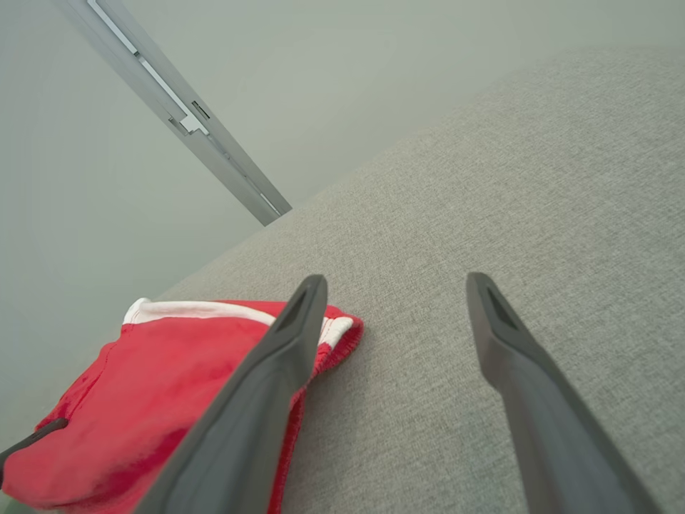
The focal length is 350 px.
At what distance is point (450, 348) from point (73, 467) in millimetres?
231

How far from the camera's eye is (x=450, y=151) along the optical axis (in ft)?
0.983

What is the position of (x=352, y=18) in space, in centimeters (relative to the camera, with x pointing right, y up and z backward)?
(1.6, 39.5, -57.7)

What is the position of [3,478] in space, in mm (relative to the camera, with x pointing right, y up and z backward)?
(-223, -146, -244)

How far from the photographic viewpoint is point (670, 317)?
12.2 cm

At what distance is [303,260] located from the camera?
0.301 m

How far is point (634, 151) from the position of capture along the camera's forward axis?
0.185 metres

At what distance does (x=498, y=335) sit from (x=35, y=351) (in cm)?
111.9

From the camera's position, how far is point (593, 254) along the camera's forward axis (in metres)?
0.158

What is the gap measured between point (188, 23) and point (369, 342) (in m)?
0.606

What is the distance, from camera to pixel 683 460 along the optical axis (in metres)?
0.096

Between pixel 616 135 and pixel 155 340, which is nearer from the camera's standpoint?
pixel 616 135

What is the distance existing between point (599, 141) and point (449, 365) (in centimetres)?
17.6

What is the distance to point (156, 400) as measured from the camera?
234 millimetres

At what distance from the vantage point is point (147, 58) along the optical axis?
58.4 cm

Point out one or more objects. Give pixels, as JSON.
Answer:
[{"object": "garment", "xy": [141, 385]}]

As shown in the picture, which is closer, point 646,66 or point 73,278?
point 646,66

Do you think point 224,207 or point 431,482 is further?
point 224,207
